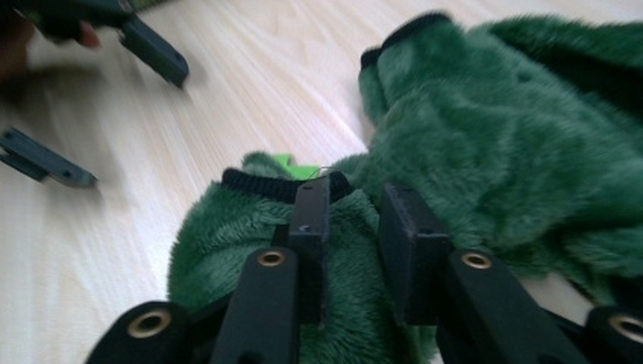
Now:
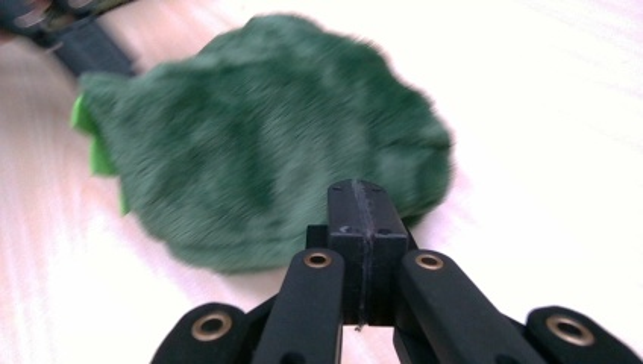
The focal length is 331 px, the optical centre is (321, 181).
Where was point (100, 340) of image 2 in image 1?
out of view
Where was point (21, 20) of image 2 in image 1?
moved
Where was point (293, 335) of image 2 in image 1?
on the gripper
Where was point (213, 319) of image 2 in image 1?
on the gripper
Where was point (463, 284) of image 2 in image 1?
on the gripper
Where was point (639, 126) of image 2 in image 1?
out of view
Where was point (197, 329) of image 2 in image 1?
on the gripper
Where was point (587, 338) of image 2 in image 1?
on the gripper
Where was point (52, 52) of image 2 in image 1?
moved
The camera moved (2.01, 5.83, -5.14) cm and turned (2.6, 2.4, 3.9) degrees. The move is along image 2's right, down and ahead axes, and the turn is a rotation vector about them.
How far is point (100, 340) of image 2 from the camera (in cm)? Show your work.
Match in image 1: out of view, so can't triangulate
Depth ≈ 15.2 cm
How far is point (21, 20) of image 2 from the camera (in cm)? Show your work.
Match in image 1: it moved, so can't triangulate
Depth ≈ 14.1 cm
